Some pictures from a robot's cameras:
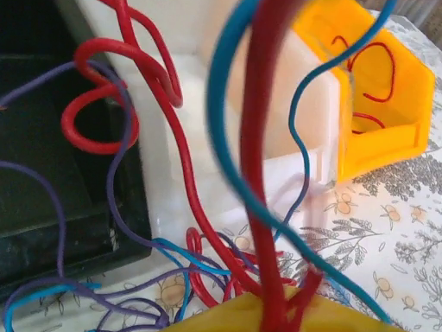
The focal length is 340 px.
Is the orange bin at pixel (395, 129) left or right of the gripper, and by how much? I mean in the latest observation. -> right by 9.5 centimetres
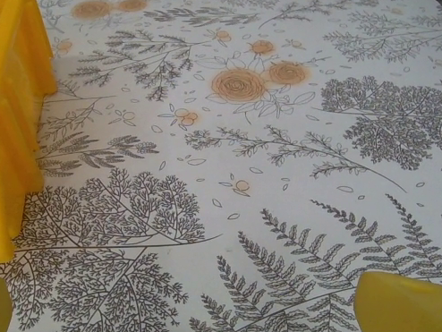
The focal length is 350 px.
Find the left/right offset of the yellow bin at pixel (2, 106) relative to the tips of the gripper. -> left by 7.6 centimetres
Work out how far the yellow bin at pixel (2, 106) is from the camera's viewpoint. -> about 14.9 centimetres
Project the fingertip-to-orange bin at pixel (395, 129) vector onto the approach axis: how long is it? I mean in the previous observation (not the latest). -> about 18.1 centimetres
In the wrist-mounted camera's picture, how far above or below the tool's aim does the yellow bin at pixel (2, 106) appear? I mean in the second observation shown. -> up by 2.9 centimetres
